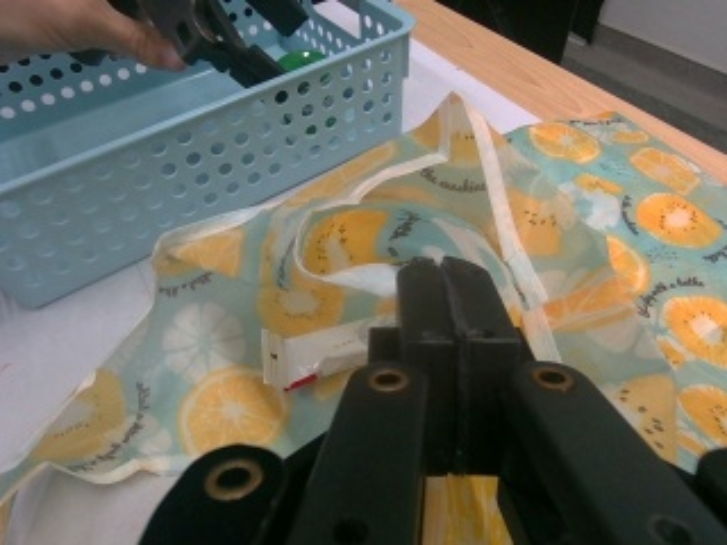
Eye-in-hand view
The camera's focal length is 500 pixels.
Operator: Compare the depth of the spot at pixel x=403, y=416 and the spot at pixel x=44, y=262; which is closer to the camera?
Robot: spot at pixel x=403, y=416
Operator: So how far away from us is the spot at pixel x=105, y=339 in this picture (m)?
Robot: 0.278
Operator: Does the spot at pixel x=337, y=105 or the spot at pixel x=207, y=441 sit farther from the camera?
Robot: spot at pixel x=337, y=105
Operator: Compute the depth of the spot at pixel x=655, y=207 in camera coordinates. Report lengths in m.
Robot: 0.294
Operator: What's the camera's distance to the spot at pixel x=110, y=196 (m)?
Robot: 0.269
